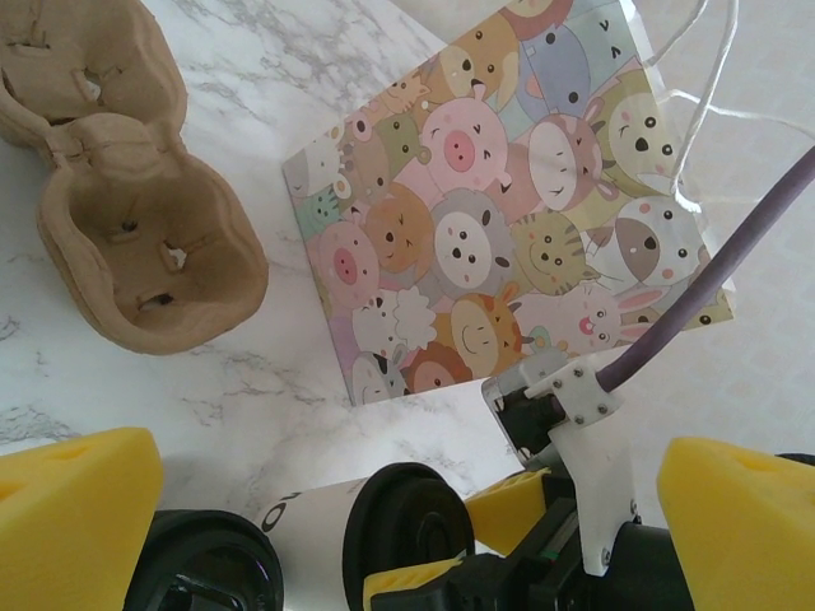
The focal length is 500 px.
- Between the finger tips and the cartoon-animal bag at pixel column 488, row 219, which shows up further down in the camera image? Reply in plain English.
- In the camera image, the finger tips appear further down.
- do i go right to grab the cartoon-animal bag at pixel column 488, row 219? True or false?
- True.
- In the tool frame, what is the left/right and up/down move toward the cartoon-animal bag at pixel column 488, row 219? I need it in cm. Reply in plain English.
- The alignment correction needed for the cartoon-animal bag at pixel column 488, row 219 in the tool frame is 4.7 centimeters right and 3.7 centimeters down.
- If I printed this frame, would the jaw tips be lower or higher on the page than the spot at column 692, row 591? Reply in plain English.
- In the frame, the jaw tips appear higher than the spot at column 692, row 591.
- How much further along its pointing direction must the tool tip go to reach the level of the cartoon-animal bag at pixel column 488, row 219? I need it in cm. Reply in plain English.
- The remaining forward travel before the fingers are even with the cartoon-animal bag at pixel column 488, row 219 is 23.3 centimeters.
